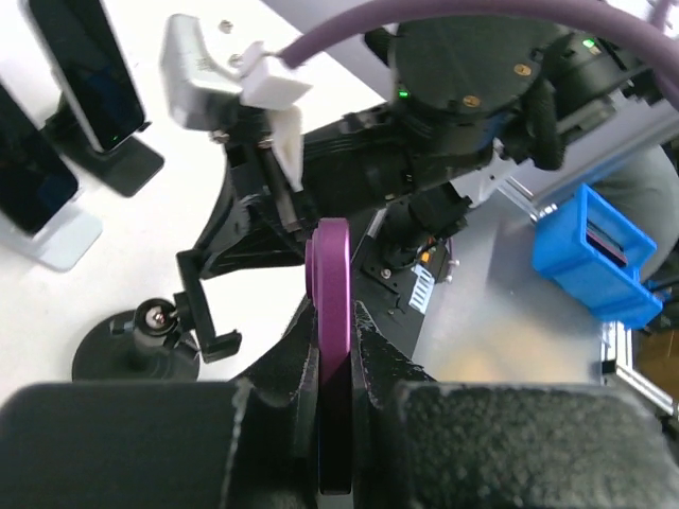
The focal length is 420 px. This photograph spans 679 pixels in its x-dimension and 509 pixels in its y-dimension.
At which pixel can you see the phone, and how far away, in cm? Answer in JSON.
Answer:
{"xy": [331, 308], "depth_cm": 9.9}

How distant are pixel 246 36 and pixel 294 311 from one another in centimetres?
45.8

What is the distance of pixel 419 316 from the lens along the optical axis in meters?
0.594

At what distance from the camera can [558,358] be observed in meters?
0.711

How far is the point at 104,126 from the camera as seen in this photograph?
16.13 inches

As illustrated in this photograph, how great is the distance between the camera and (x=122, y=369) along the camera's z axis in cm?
38.6

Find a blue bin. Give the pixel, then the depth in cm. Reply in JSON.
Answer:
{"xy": [599, 256], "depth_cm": 68.8}

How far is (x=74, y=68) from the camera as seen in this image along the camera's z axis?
1.188 feet

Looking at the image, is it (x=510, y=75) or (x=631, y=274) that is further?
(x=631, y=274)

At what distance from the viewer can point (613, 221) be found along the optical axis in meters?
0.784

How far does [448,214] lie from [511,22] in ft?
1.220

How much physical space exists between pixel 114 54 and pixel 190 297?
0.281m

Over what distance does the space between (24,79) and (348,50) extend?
0.493 m

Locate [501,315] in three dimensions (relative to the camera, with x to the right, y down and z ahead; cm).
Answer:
(26.3, 9.0, 68.4)

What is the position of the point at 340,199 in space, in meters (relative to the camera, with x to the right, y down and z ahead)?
(-0.001, -0.034, 0.233)

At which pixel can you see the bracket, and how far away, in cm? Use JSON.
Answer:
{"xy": [203, 308], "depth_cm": 27.0}

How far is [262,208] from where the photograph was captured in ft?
0.689

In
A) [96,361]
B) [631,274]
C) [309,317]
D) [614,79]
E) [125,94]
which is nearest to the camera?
[309,317]

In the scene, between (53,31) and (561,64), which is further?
(53,31)

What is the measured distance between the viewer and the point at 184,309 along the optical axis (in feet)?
0.885
